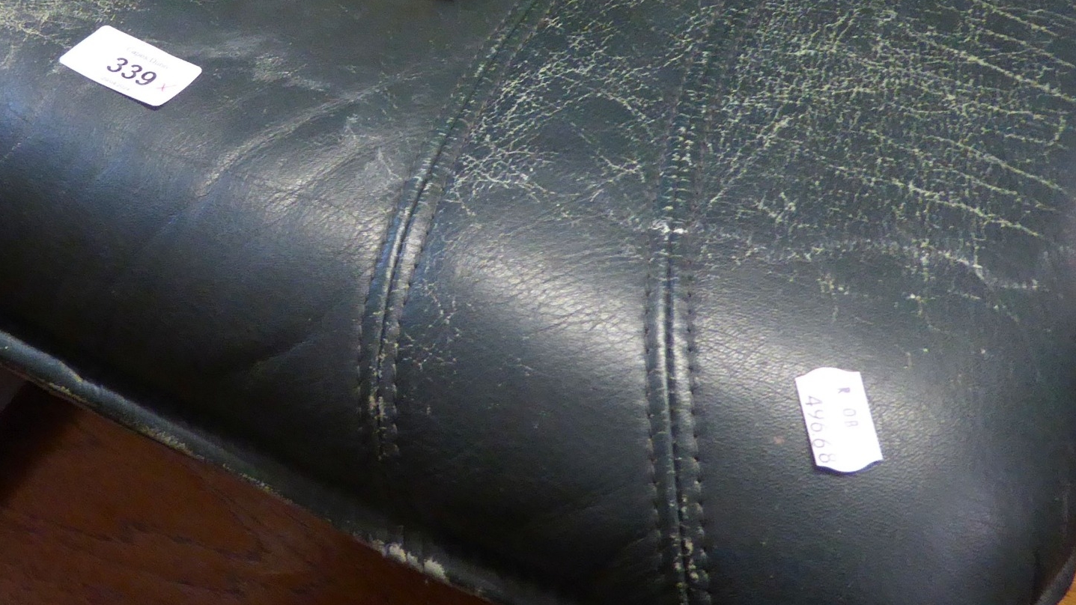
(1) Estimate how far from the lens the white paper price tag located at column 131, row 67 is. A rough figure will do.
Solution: The camera is 27 inches from the white paper price tag located at column 131, row 67.
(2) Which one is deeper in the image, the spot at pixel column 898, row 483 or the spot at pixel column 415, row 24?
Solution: I'd go with the spot at pixel column 415, row 24.
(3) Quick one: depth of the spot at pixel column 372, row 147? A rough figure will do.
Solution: It's roughly 26 inches from the lens.
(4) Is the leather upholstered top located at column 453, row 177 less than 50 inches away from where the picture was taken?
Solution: Yep.
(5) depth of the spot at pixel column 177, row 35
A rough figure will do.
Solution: It's roughly 27 inches from the lens.
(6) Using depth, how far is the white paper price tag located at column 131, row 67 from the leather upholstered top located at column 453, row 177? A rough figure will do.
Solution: My estimate is 5 inches.
